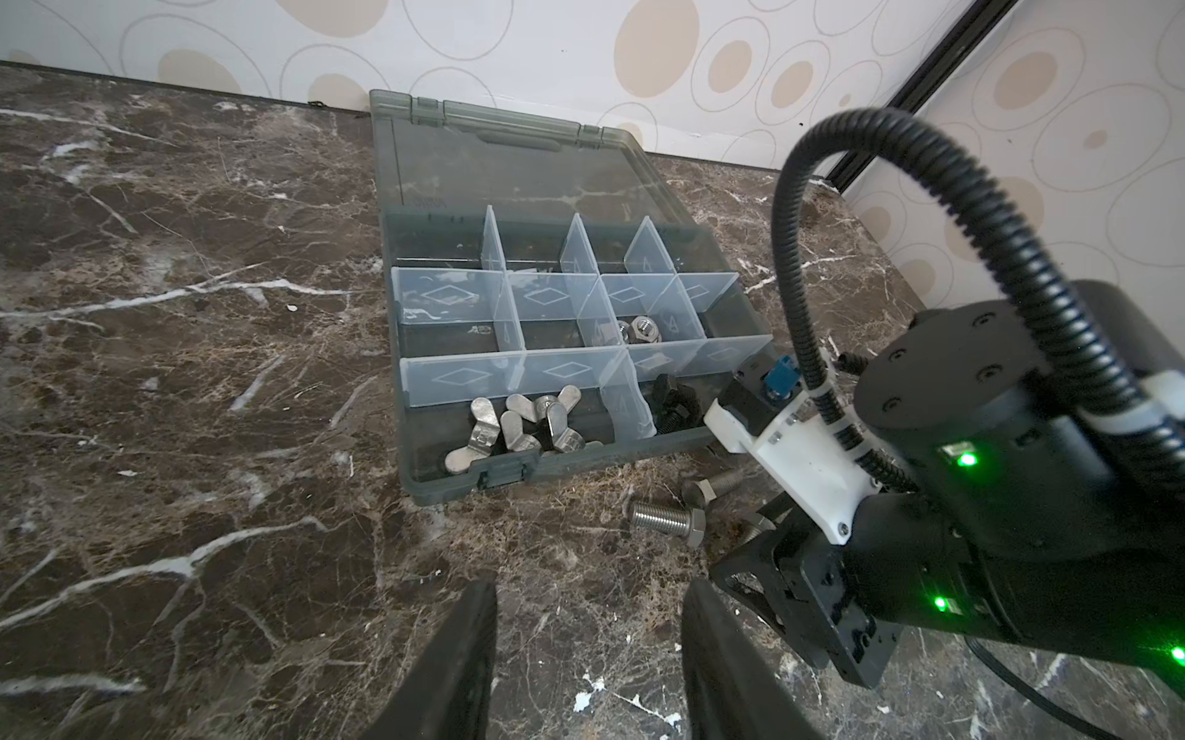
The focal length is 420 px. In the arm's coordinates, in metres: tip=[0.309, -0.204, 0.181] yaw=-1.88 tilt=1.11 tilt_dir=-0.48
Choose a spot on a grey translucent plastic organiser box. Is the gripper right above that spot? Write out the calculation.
Grey translucent plastic organiser box: pixel (442, 490)
Where the gripper would land: (486, 646)
Offset right in the image ≈ -0.037 m
Offset up in the image ≈ 0.062 m
Image right, in the arm's axes = (cos(yaw), sin(yaw)) = (cos(-1.88), sin(-1.88)) = (-0.304, -0.953)
Image up, in the arm's axes = (-sin(yaw), cos(yaw)) = (0.953, -0.304)
Move = offset right × image right + offset up × image up = -0.037 × (-0.304, -0.953) + 0.062 × (0.953, -0.304) = (0.070, 0.016) m
Goal = tip + move = (0.309, -0.204) + (0.070, 0.016) = (0.379, -0.188) m
Length of the move = √(0.070² + 0.016²) = 0.072 m
Lined up (within 0.02 m)? 0.072 ≥ 0.02, so no
